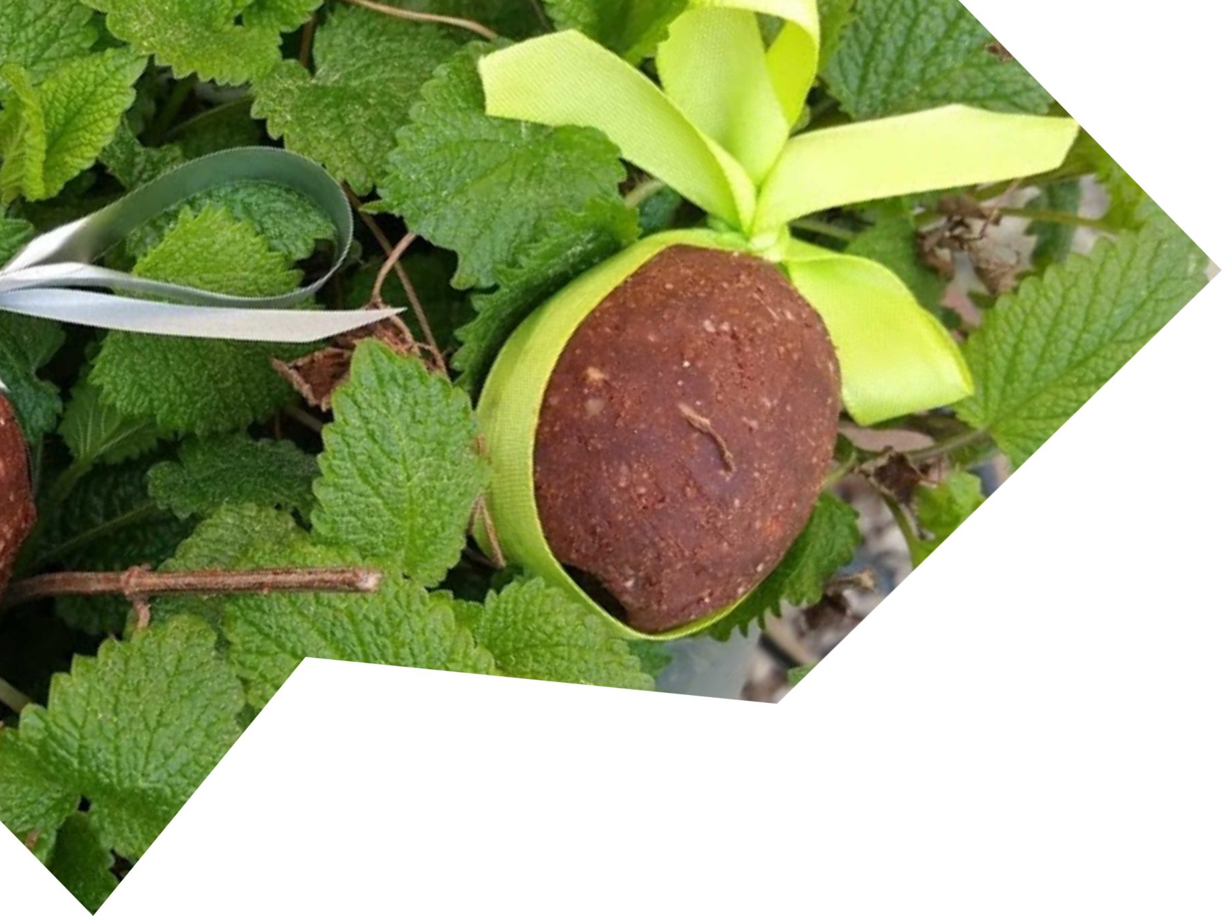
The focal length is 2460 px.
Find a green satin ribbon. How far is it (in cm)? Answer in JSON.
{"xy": [743, 193], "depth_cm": 32.3}
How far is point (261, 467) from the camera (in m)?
0.31
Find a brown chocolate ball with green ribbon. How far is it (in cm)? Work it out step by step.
Pixel: (663, 433)
Edge pixels: (594, 602), (736, 254)
Apparent size = √((736 − 594)² + (602 − 254)²) = 376 px
Real size ≈ 4.6 cm
Distance = focal length × real size ÷ apparent size = 2460 × 4.6 ÷ 376 = 30.1 cm
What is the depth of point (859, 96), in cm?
35.0
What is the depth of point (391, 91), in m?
0.32
